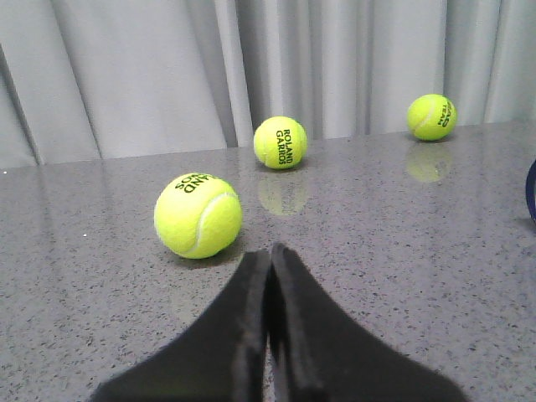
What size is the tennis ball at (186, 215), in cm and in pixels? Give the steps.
Real span: about 6.7 cm
Opposite edges: (154, 215), (241, 215)
Apparent span = 241 - 154 = 87 px
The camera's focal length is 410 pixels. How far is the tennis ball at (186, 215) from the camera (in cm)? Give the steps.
Depth = focal length * real span / apparent span = 410 * 6.7 / 87 = 31.6 cm
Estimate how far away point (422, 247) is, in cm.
32.1
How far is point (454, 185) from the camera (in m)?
0.434
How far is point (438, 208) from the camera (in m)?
0.387
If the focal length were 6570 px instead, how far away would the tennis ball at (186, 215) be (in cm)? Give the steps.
Depth = focal length * real span / apparent span = 6570 * 6.7 / 87 = 506.0 cm
